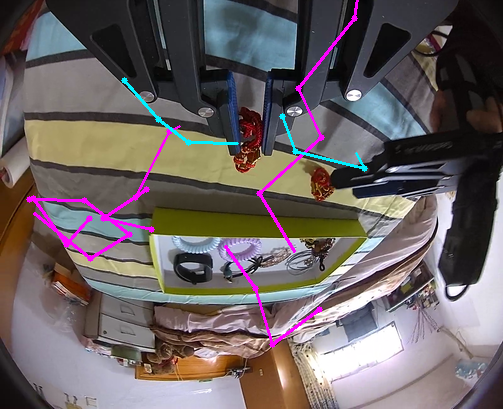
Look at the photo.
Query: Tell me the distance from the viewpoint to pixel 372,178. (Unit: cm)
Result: Maybe 13 cm.
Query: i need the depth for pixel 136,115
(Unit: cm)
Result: Looks like 12 cm.
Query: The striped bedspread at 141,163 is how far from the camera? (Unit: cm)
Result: Roughly 14 cm from the viewpoint.
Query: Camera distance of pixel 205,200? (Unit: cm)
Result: That's 18 cm.
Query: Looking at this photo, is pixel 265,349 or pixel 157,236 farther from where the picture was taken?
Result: Probably pixel 265,349.
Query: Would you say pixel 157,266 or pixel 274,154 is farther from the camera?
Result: It would be pixel 157,266.
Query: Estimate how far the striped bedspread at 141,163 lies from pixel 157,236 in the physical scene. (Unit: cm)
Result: It comes to 9 cm.
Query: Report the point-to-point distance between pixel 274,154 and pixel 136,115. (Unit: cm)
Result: Somewhere around 12 cm.
